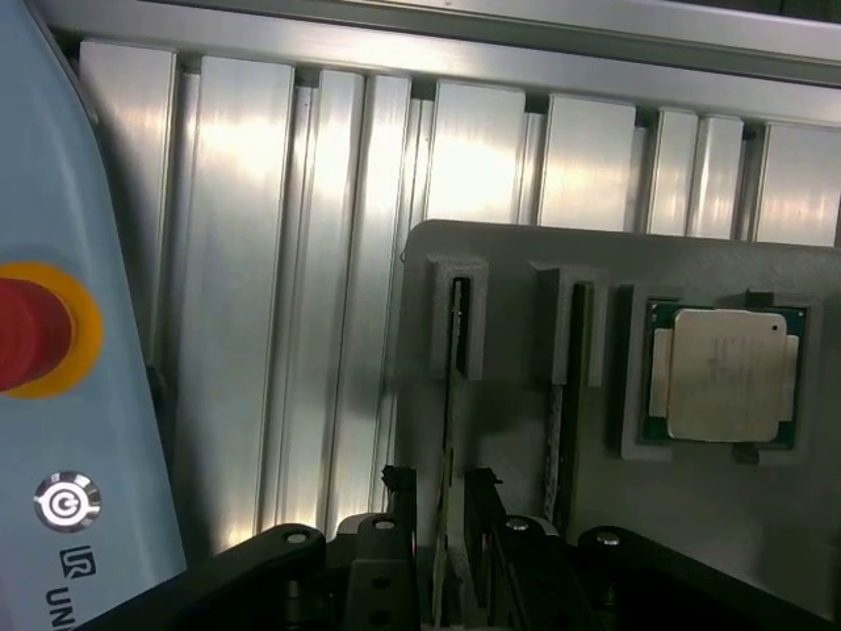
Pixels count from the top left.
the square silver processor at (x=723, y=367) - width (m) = 0.05
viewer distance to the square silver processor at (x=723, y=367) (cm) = 17
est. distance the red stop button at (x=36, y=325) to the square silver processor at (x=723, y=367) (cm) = 20
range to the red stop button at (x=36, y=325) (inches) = 5
